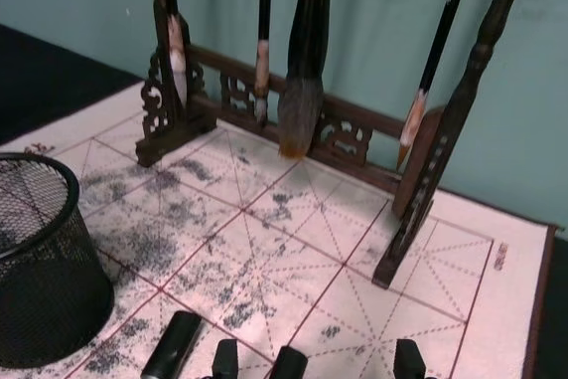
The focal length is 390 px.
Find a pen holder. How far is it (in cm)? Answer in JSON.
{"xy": [34, 256], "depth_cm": 18.8}
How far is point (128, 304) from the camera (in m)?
0.268
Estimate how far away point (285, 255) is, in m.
0.309
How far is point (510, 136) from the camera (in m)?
0.341
